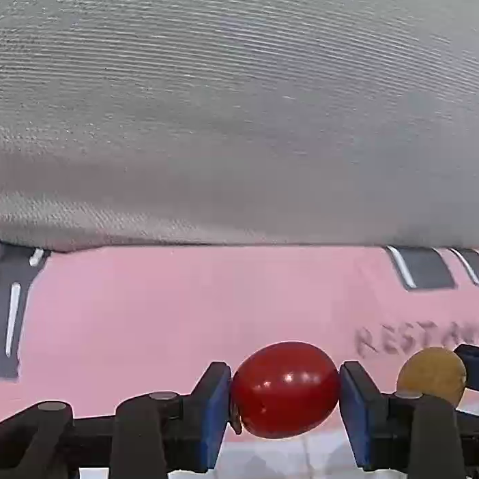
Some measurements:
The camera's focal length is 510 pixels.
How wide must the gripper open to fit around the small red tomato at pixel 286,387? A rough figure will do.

roughly 28mm

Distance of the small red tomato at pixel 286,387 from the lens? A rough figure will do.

roughly 129mm

